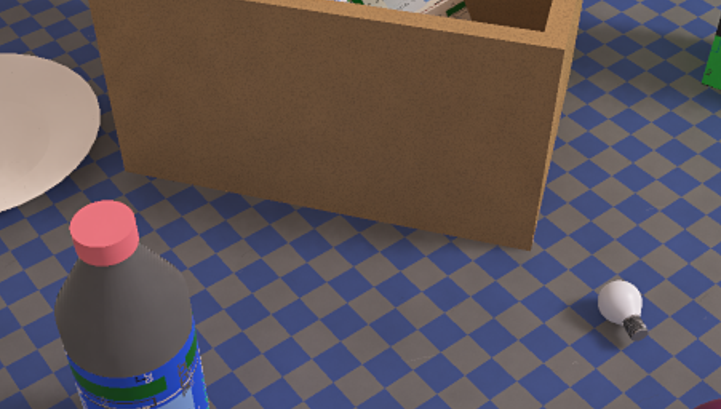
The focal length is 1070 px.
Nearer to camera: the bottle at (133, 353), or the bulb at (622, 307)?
bottle

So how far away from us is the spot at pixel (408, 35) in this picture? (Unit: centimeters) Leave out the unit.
63.3

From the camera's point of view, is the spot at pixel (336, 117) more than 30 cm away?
yes

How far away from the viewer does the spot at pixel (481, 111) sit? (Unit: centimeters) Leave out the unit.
65.8

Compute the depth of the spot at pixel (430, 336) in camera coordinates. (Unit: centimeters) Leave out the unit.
68.1

